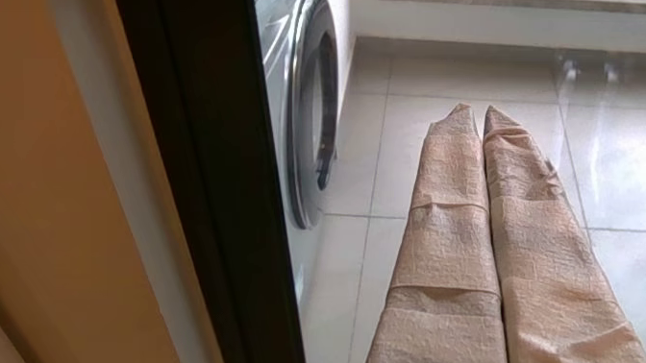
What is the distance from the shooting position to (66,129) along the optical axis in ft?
1.87

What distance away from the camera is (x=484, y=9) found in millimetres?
1926

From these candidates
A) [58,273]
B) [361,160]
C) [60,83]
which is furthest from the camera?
[361,160]

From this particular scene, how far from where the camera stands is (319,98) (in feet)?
4.61

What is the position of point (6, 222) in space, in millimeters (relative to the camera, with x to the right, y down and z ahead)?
(-301, 40, 670)

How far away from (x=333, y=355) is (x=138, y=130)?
913 millimetres

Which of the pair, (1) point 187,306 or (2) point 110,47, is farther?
(1) point 187,306

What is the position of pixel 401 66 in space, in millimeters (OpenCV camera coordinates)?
(282, -393, 2162)

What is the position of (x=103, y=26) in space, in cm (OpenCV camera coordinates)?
(-18.2, -13.2, 57.1)

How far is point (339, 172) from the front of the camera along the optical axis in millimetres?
1821

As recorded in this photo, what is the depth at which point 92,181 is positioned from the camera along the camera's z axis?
605mm

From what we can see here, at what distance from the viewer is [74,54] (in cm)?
53.2

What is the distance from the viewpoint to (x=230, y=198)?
2.359 feet

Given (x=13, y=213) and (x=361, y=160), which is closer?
(x=13, y=213)

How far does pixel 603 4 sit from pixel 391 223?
983mm

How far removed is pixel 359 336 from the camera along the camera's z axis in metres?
1.44

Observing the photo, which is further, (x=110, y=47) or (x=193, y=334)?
(x=193, y=334)

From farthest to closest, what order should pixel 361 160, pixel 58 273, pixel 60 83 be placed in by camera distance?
pixel 361 160
pixel 58 273
pixel 60 83

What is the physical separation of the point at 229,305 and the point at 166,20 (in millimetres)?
397

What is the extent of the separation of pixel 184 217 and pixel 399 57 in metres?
1.57

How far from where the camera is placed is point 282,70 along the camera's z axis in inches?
41.87

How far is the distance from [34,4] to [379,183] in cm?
134.9

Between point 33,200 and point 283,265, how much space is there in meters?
0.28
